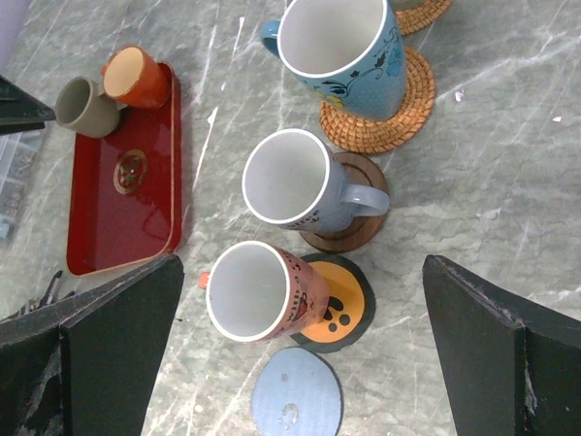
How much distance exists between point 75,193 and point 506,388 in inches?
21.53

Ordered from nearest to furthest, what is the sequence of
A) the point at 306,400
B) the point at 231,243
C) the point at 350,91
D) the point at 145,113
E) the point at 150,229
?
1. the point at 350,91
2. the point at 306,400
3. the point at 231,243
4. the point at 150,229
5. the point at 145,113

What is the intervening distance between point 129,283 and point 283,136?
0.204m

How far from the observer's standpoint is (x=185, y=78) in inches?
20.06

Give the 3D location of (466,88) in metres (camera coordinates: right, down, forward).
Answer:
(0.145, -0.107, 0.337)

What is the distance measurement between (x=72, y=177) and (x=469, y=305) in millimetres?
541

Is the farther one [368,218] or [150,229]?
[150,229]

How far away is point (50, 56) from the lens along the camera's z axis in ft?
2.226

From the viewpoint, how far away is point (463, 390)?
0.352 ft

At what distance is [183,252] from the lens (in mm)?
448

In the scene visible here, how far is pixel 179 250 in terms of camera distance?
1.481ft

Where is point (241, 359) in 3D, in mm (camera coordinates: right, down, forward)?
(-44, 128, 385)

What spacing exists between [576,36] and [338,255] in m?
0.253

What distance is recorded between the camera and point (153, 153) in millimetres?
503

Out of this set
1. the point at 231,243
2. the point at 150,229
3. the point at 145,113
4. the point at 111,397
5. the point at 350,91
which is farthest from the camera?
the point at 145,113

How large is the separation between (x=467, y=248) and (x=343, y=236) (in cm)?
9.9

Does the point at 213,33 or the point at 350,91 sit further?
the point at 213,33

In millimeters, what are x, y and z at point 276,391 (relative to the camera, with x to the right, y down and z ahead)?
(-11, 146, 358)

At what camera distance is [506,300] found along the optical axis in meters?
0.094

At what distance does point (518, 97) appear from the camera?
0.315 metres

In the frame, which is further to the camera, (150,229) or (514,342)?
(150,229)

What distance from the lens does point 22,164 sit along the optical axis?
614 mm

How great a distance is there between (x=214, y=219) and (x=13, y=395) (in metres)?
0.368
